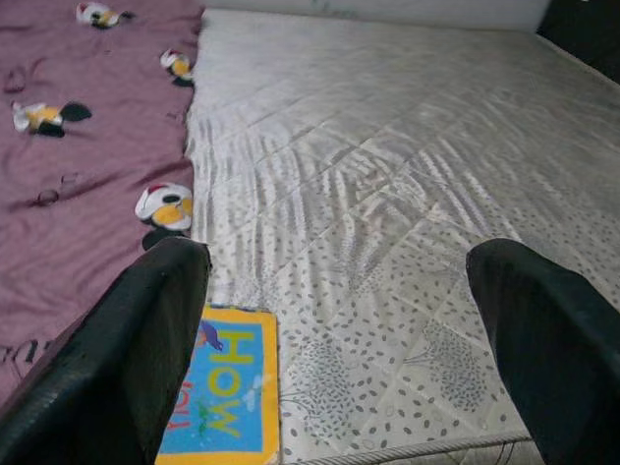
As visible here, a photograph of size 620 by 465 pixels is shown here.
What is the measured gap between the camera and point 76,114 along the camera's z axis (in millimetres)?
673

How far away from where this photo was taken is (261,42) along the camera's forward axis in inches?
41.49

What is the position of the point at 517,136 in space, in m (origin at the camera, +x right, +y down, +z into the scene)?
(0.444, -0.206, 0.854)

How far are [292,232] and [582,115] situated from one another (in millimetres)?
851

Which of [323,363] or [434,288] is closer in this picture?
[323,363]

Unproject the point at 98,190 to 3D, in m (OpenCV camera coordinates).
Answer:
(-0.288, -0.057, 0.542)

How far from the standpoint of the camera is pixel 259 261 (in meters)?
0.516

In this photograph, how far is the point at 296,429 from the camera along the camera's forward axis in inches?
14.92

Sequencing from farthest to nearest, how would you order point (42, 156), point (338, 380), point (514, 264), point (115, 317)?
1. point (42, 156)
2. point (338, 380)
3. point (514, 264)
4. point (115, 317)

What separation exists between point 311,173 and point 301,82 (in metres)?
0.348

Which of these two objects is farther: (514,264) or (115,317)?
(514,264)

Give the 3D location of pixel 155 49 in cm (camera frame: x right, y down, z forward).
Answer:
(-33.5, -39.7, 86.1)

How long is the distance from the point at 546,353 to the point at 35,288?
0.467 metres

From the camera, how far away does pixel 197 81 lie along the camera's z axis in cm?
85.4

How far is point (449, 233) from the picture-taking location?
0.598m

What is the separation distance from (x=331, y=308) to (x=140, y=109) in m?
0.507

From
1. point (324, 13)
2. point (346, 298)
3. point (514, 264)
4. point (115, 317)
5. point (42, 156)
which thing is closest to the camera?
point (115, 317)

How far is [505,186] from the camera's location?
2.322ft

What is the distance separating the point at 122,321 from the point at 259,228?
501 millimetres

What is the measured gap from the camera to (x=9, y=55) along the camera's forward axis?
0.779 metres

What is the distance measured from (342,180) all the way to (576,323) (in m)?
0.606

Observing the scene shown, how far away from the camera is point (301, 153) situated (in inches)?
27.76

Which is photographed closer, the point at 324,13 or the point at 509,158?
the point at 509,158
